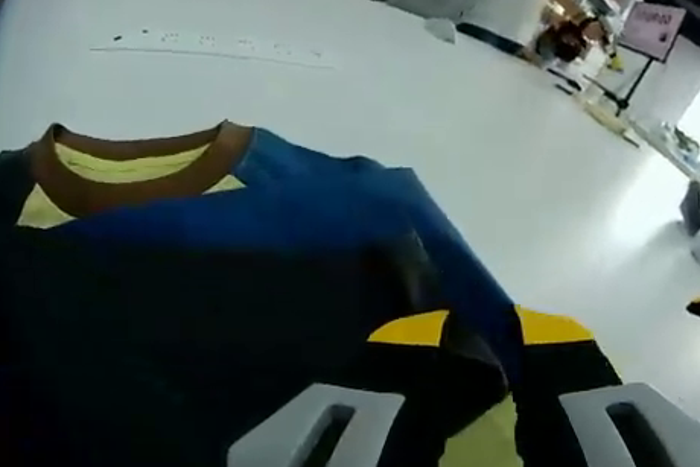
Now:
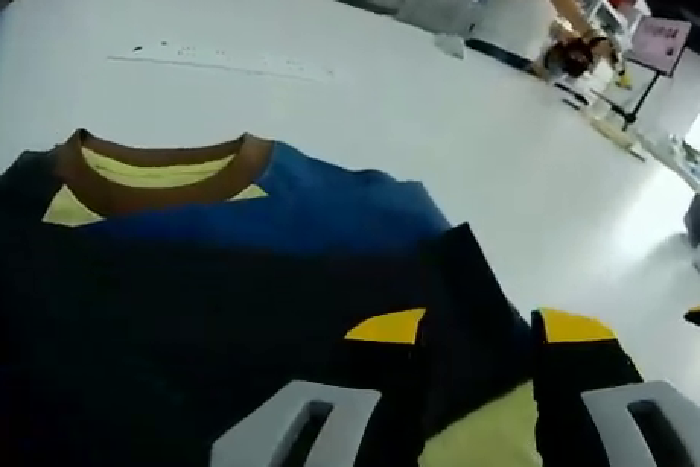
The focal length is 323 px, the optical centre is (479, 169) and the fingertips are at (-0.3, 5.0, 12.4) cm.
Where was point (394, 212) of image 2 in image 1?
[385, 199]
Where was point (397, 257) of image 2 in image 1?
[388, 249]
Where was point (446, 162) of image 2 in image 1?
[439, 146]
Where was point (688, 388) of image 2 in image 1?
[683, 380]
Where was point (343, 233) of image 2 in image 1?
[329, 224]
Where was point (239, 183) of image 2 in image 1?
[215, 174]
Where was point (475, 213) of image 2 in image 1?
[469, 199]
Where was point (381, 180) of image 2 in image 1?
[369, 166]
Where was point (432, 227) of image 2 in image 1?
[425, 215]
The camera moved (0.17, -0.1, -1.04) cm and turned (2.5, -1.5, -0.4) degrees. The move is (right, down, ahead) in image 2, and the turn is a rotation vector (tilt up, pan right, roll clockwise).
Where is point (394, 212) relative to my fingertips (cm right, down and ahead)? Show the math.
Match in image 1: (385, 199)
Lens distortion: small
With the camera's turn undone = (385, 199) rotated by (-2.5, 1.5, 0.4) degrees = (393, 212)
Disparity in x = 393 − 394 = -1 px, too small to triangulate
Depth ≈ 18.3 cm
Right of the camera = (x − centre x) × depth / focal length = (394 − 479) × 18.3 / 323 = -4.8 cm
Down from the camera = (y − centre y) × depth / focal length = (212 − 169) × 18.3 / 323 = 2.4 cm
Offset = (right, down, depth) − fingertips = (-4.8, 2.4, 18.3) − (-0.3, 5.0, 12.4) = (-4.5, -2.6, 5.9) cm
Between the fingers? no
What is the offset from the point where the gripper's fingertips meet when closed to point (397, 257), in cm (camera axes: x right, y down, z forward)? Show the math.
Match in image 1: (388, 249)
Lens distortion: small
With the camera's turn undone = (388, 249) rotated by (-2.5, 1.5, 0.4) degrees = (395, 263)
Disparity in y = 263 − 257 = 6 px, too small to triangulate
Depth ≈ 15.7 cm
Right of the camera ≈ -4.1 cm
Down from the camera ≈ 4.5 cm
Offset = (right, down, depth) − fingertips = (-4.1, 4.5, 15.7) − (-0.3, 5.0, 12.4) = (-3.8, -0.5, 3.3) cm
Between the fingers? no
